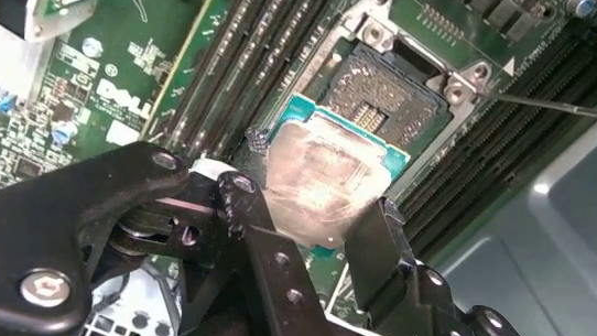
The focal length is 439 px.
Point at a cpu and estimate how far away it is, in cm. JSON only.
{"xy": [316, 180], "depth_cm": 14.4}
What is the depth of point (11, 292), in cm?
5.8
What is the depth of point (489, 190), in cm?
22.4
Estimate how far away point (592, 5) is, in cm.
17.0
